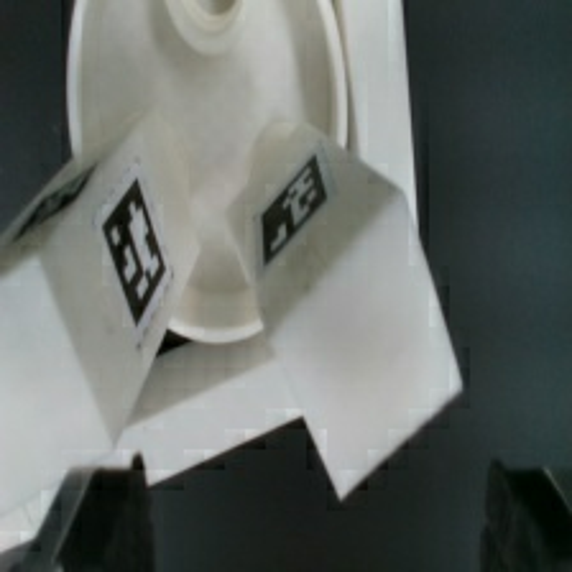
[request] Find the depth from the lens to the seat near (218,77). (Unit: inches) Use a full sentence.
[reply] The depth of the seat near (218,77) is 6.5 in.
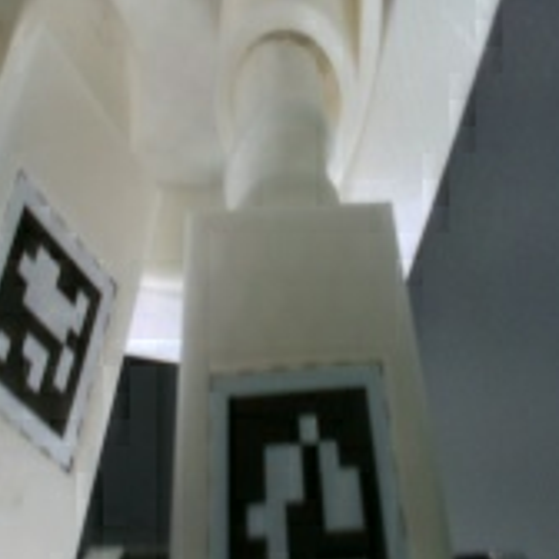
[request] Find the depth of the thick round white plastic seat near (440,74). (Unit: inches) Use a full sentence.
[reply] The depth of the thick round white plastic seat near (440,74) is 4.5 in.
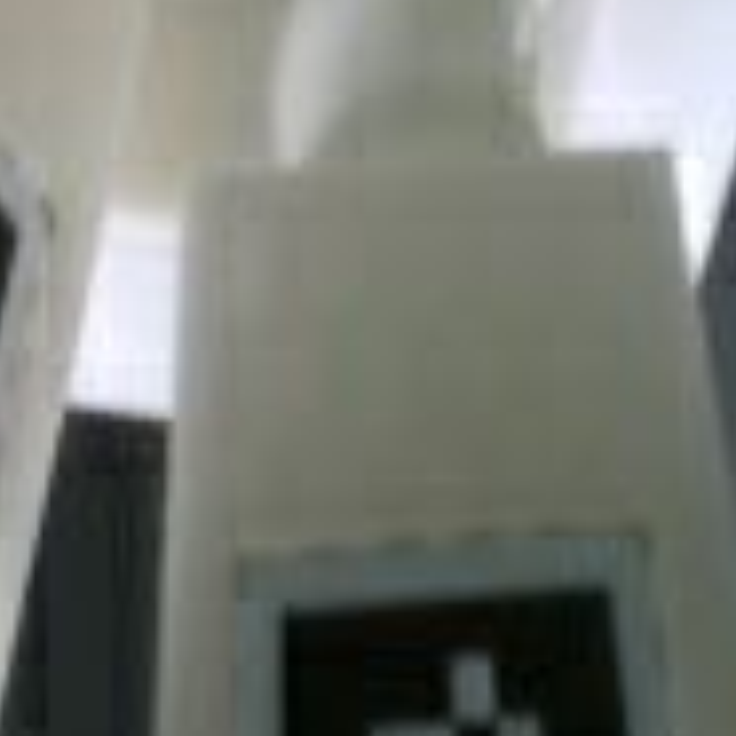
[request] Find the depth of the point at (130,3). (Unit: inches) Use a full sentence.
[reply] The depth of the point at (130,3) is 5.2 in.
